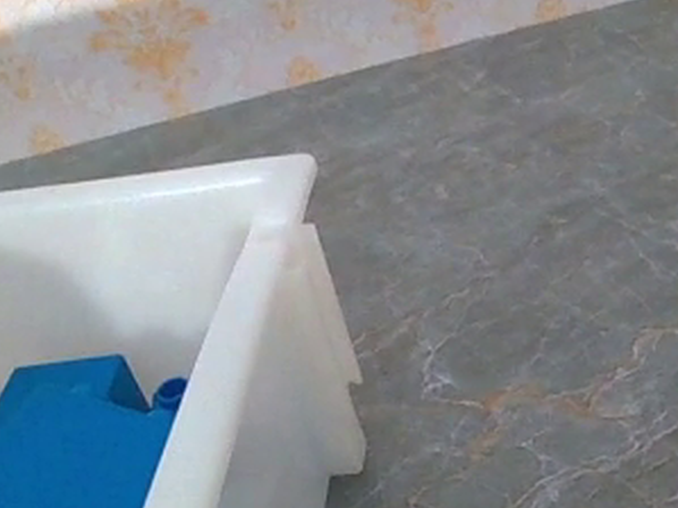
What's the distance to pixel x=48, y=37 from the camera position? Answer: Roughly 47.6 cm.
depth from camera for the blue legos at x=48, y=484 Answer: Looks like 16.7 cm.
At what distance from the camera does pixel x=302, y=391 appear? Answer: I'd estimate 20.8 cm.
